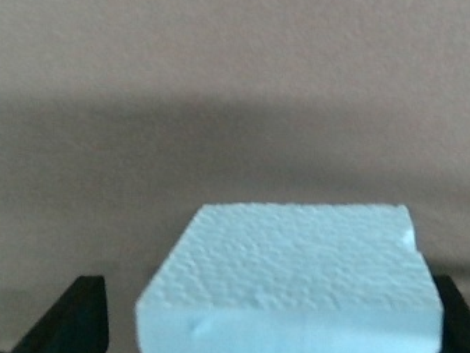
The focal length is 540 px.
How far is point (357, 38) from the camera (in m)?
0.148
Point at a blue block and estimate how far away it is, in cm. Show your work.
Pixel: (290, 318)
Edge pixels: (137, 320), (441, 320)
Size in the image = 441 - 137 = 304 px
Physical size ≈ 5.9 cm
Depth = focal length * physical size / size in the image = 540 * 5.9 / 304 = 10.5 cm
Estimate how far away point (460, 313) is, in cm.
12.6
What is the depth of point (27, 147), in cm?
15.8
